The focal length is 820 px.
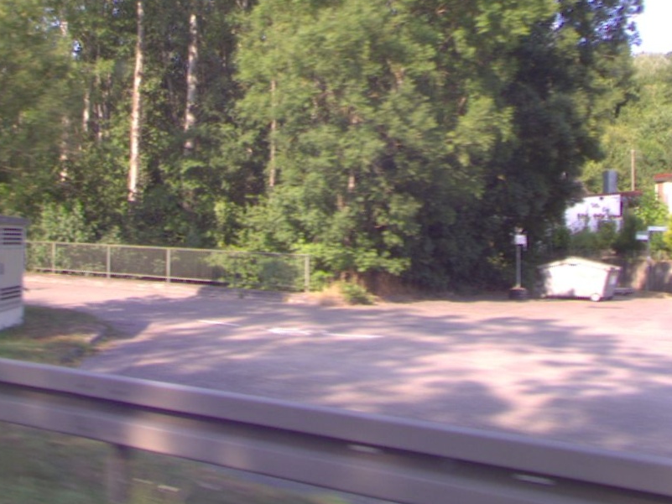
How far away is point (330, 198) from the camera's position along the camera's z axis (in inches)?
922

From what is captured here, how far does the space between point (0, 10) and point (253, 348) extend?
24.8 feet

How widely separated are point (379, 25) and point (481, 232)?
10.9m

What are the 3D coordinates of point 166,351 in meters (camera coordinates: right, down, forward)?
(-2.64, 1.48, 12.83)

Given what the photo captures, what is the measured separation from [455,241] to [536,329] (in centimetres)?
946

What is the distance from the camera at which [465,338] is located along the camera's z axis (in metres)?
15.8

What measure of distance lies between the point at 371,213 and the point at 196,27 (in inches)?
649

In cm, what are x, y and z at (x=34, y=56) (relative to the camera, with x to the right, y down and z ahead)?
(-590, -367, 1570)

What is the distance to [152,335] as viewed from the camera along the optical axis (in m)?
14.7

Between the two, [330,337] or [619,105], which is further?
[619,105]

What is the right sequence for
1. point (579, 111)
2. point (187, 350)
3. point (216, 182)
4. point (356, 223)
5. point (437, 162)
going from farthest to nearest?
point (216, 182) > point (579, 111) > point (356, 223) > point (437, 162) > point (187, 350)

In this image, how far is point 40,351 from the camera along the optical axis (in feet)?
35.9

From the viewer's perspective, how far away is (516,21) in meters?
21.2

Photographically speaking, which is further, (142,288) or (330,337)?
(142,288)

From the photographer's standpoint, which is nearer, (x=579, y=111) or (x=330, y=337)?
(x=330, y=337)

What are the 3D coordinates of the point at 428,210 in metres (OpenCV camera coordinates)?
(2.61, -1.14, 23.58)

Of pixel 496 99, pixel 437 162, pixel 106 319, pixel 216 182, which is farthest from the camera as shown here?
pixel 216 182

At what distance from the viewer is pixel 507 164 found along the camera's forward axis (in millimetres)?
28524

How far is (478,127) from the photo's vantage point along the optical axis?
21.6 m

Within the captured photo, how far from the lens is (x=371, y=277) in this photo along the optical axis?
2366cm

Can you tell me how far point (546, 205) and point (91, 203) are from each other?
17.0m

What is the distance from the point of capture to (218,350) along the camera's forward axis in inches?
519

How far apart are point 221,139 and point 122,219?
4765mm
